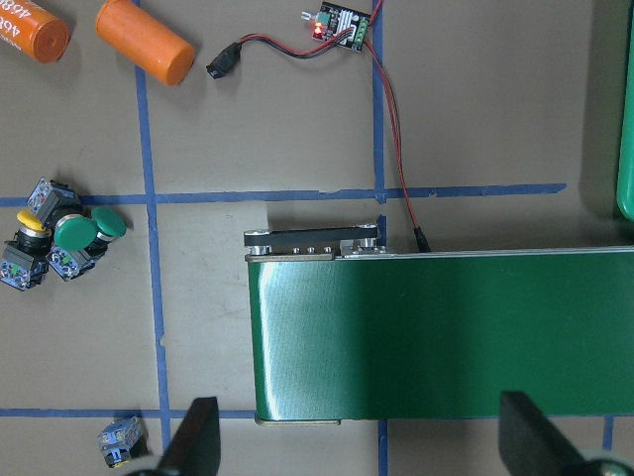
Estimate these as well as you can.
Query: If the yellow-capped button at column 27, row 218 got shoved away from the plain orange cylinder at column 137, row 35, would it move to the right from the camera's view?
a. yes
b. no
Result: b
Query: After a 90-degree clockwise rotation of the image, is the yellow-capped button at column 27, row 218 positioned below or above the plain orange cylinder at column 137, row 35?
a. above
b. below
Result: a
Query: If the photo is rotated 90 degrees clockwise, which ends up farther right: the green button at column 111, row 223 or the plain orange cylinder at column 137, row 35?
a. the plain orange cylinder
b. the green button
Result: a
